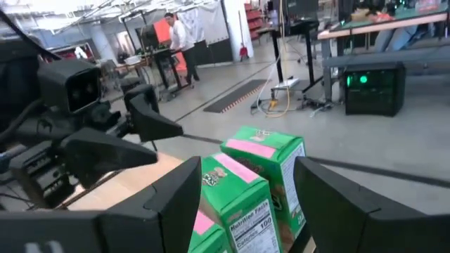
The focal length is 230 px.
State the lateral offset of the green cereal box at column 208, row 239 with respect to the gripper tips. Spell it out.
One inch to the left.
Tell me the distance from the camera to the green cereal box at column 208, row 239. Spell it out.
Five inches.
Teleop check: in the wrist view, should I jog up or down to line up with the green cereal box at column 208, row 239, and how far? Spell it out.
Two inches down.
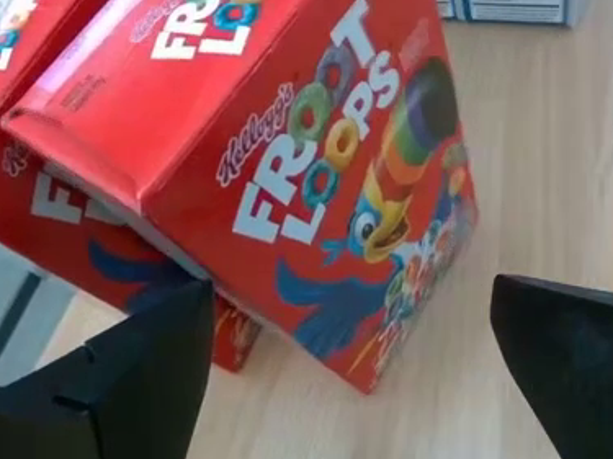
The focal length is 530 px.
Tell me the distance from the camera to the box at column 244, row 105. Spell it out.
Three inches.
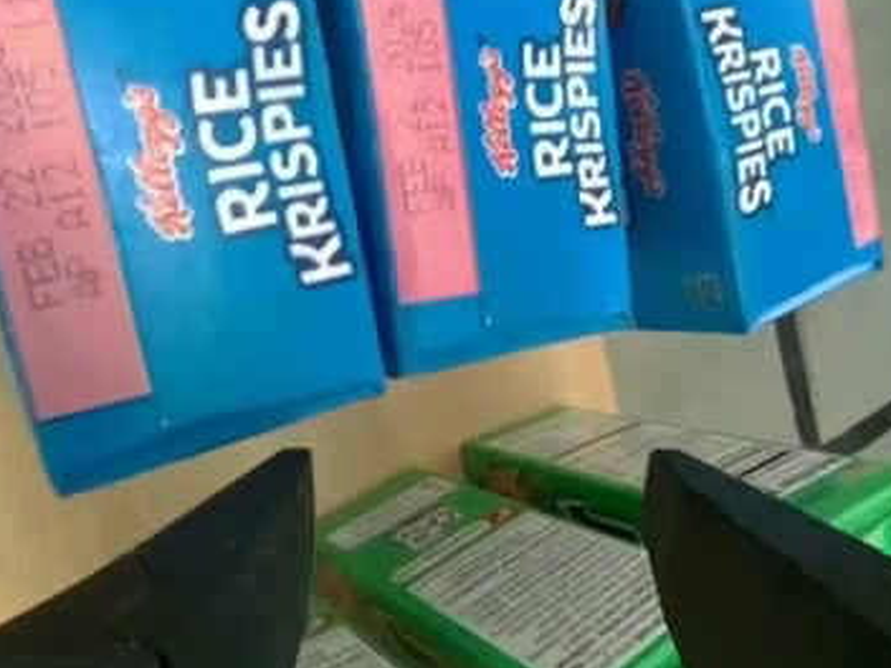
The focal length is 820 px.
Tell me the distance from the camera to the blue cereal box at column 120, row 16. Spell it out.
Three inches.
